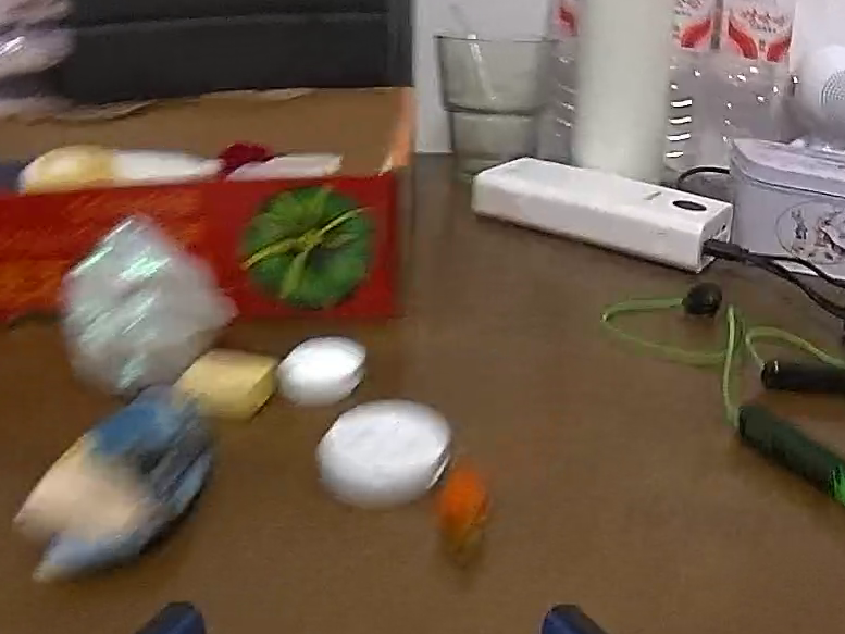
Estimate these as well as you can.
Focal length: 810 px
A lid slides in horizontally and hides the yellow block at (226, 384) only after hiding the white flask. From which side of the image does it enter: left or right?
(1) left
(2) right
2
Which way does the yellow block at (226, 384) slide in the picture if it's pulled toward the white power strip, right or left?
(1) left
(2) right
2
Would someone who claims the white power strip lies left of the image centre be mistaken?
(1) yes
(2) no
1
If someone looks at this photo as it is, which side, right or left, should they search for the white flask?
(1) left
(2) right
2
In pixel coordinates where y counts downward from the top row, which of the white flask or the silvery crumpled packet at (141, 307) has the smaller y value?
(1) the white flask
(2) the silvery crumpled packet
1
